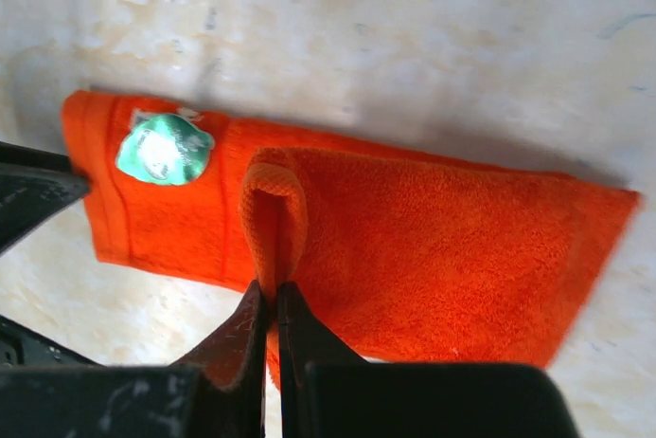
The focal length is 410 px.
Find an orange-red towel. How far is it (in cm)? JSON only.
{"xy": [440, 251], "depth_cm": 19.5}
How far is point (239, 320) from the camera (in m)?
0.101
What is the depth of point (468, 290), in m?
0.206
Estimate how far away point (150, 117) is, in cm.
22.8
